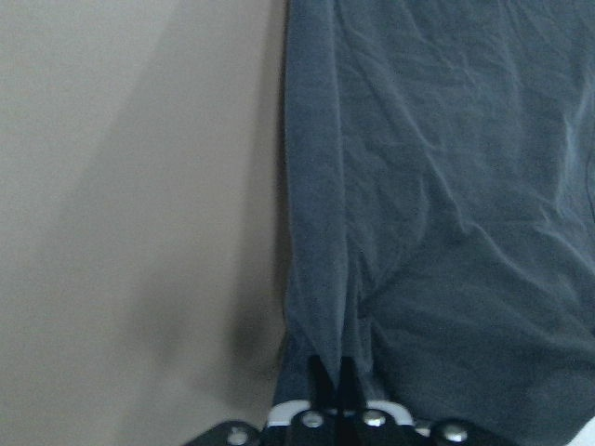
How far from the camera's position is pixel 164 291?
0.502ft

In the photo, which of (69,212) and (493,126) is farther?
(493,126)

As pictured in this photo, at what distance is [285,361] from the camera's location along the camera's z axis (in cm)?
15.9

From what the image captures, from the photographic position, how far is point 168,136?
163 millimetres

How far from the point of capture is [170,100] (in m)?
0.166

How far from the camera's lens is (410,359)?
189 mm

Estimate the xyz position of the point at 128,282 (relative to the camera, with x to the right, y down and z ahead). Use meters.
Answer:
(-0.058, 0.020, 0.147)

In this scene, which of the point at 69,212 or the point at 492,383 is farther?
the point at 492,383

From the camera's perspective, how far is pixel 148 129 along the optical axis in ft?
0.524

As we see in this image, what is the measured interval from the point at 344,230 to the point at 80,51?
0.118 m

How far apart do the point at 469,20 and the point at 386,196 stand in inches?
5.57

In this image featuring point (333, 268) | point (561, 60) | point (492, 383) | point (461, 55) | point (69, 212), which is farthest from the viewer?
point (561, 60)

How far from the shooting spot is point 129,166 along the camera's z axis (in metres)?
0.154

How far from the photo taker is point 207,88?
17.5 centimetres

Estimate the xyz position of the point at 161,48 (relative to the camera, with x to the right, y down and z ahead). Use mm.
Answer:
(-53, -69, 168)

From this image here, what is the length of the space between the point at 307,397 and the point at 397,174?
118 millimetres

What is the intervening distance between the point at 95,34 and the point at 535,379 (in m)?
0.249

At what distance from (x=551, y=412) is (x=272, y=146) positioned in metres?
0.189

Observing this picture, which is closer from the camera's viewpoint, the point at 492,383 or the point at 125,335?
the point at 125,335

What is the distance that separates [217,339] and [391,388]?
7.8cm

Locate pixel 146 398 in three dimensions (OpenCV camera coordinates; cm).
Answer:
(-5.1, 5.8, 14.4)

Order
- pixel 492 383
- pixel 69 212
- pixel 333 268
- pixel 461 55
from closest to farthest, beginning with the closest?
pixel 69 212
pixel 333 268
pixel 492 383
pixel 461 55

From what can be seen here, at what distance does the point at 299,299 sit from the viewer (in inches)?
6.41
